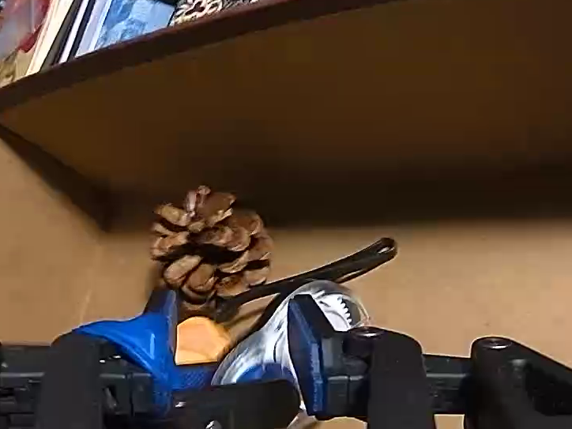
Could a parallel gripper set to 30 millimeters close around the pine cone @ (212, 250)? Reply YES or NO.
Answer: NO
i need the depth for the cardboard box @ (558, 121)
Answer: ~173 millimeters
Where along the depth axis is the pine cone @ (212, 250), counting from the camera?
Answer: ~236 millimeters
